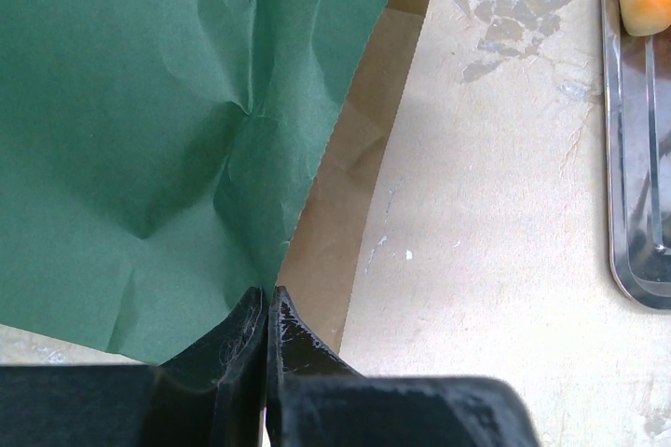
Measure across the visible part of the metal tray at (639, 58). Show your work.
Physical size ~ 20.2 cm
Edges: (640, 37), (640, 302)
Size in the image = 302 - 37 = 265 px
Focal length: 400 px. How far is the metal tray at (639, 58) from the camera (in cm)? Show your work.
Depth = focal length * physical size / size in the image = 400 * 20.2 / 265 = 30.5 cm
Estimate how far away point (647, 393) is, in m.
0.29
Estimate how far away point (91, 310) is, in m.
0.27
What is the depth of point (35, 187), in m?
0.25
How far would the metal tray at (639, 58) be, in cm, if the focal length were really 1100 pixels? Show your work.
Depth = focal length * physical size / size in the image = 1100 * 20.2 / 265 = 83.8 cm
